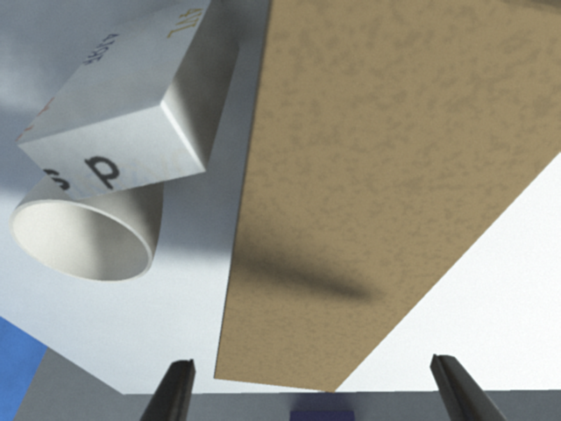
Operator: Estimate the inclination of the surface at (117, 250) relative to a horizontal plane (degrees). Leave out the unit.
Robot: 83
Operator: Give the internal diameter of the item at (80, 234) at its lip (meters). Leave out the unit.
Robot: 0.060
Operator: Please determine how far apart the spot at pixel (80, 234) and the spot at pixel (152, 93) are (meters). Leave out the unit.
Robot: 0.145
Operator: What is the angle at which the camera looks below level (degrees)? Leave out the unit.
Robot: 43
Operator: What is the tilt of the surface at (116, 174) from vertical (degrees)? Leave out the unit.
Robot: 90
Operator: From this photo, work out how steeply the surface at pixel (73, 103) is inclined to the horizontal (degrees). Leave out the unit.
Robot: 90
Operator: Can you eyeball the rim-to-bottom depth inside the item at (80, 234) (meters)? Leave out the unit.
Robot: 0.053
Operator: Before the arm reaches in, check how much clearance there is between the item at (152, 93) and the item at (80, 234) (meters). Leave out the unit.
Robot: 0.032
